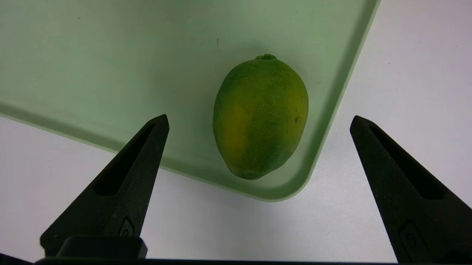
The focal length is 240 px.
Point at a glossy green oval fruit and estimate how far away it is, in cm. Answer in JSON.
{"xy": [260, 117], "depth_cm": 13.9}
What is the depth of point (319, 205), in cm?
21.8
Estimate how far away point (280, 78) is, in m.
0.142
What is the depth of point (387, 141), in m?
0.095
